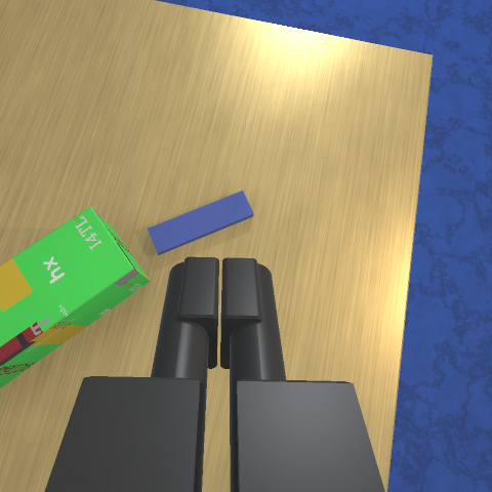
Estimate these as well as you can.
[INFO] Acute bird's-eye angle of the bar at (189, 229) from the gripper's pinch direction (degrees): 24 degrees
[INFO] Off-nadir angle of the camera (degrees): 14 degrees
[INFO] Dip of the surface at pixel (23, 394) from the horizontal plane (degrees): 0 degrees
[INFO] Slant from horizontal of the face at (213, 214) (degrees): 0 degrees
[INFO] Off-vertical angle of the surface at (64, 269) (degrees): 90 degrees
